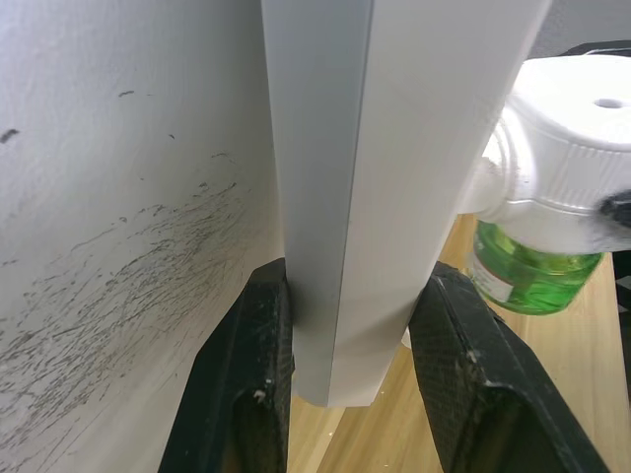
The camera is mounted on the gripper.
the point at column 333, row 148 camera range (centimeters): 5.6
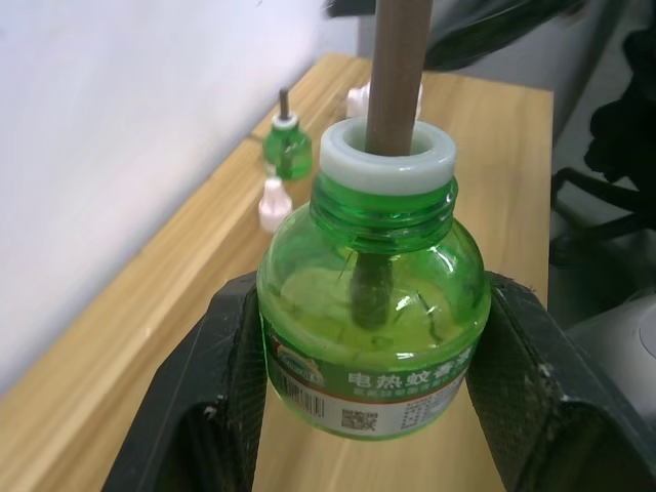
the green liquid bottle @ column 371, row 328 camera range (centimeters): 6.6
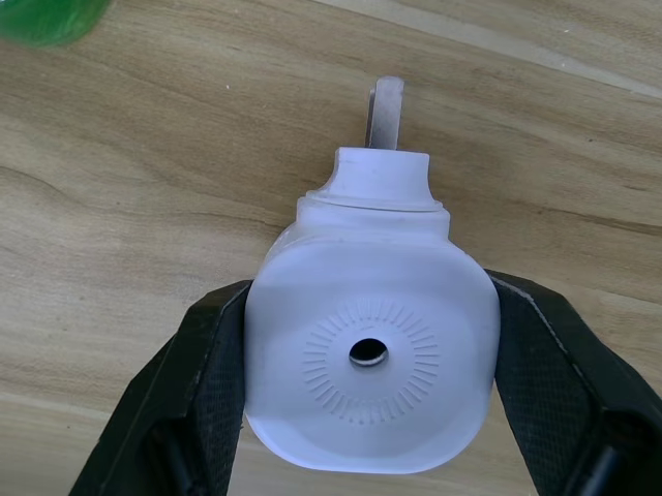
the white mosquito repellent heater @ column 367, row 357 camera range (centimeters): 8.9
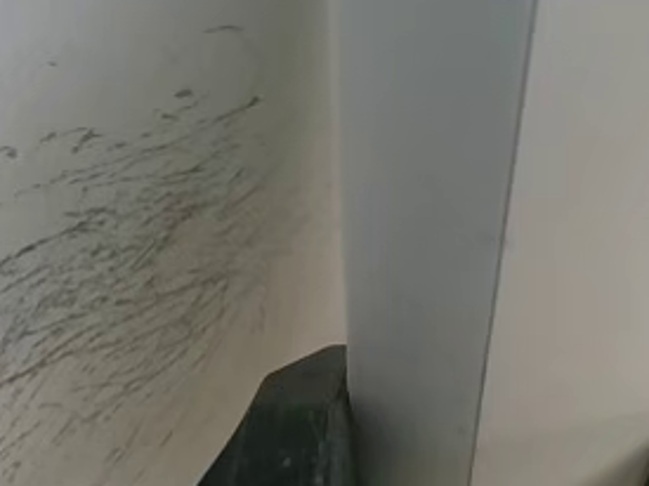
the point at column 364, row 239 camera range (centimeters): 6.7
